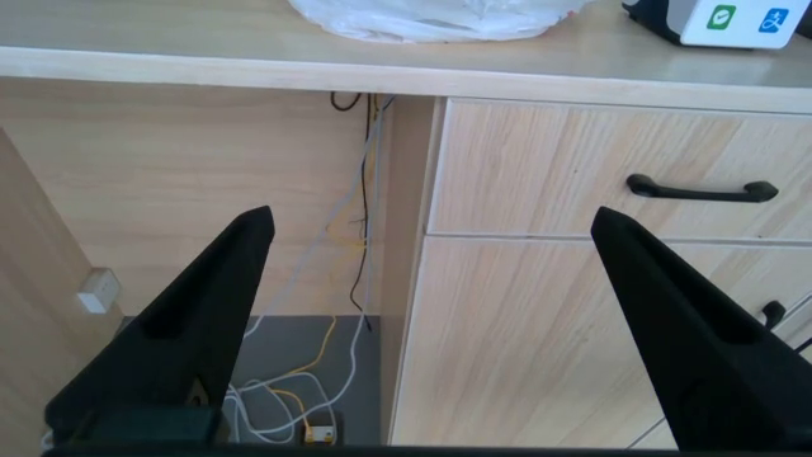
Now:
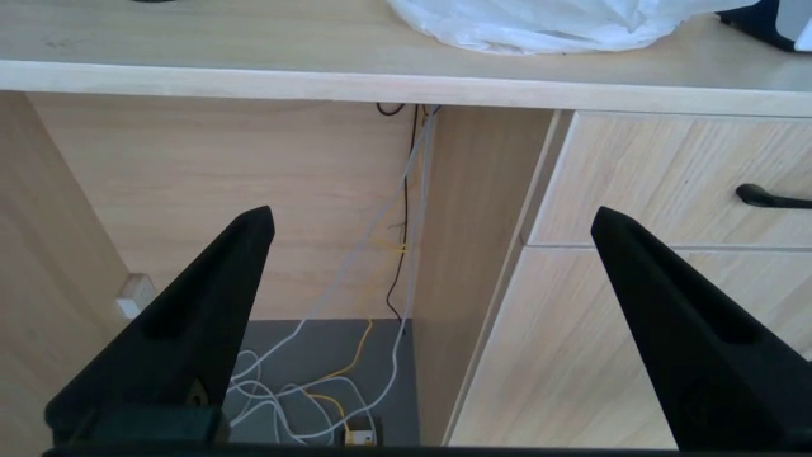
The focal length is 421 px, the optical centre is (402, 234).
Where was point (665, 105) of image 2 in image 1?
[537, 93]
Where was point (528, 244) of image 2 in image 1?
[428, 233]
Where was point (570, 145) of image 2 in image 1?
[450, 133]
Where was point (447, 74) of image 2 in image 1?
[314, 59]
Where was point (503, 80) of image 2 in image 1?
[369, 66]
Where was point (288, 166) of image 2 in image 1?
[246, 161]
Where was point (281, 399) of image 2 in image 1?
[243, 394]
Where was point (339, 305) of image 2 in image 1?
[306, 301]
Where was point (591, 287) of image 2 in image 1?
[502, 279]
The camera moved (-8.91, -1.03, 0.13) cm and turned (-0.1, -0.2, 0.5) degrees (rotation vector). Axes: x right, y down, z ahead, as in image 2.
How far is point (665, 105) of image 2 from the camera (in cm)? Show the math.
Match in image 1: (537, 93)
Lens distortion: small
Corrected for the turn = (537, 93) rotated by (0.1, 0.2, -0.5) degrees = (537, 91)
Shift in x = 537 − 665 = -128 px
Pixels from centre = 537 − 402 = 135 px
Depth = (focal length × move right − pixels from centre × move ahead) / shift = (421 × (-8.91) − 135 × 0.13) / (-128) = (-3751.11 − 17.55) / (-128) = -3768.66 / (-128) = 29.4 cm
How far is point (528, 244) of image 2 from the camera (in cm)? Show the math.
Match in image 1: (428, 233)
Lens distortion: small
Corrected for the turn = (428, 233) rotated by (0.1, 0.2, -0.5) degrees = (429, 232)
Shift in x = 429 − 528 = -99 px
Pixels from centre = 429 − 402 = 27 px
Depth = (focal length × move right − pixels from centre × move ahead) / shift = (421 × (-8.91) − 27 × 0.13) / (-99) = (-3751.11 − 3.51) / (-99) = -3754.62 / (-99) = 37.9 cm
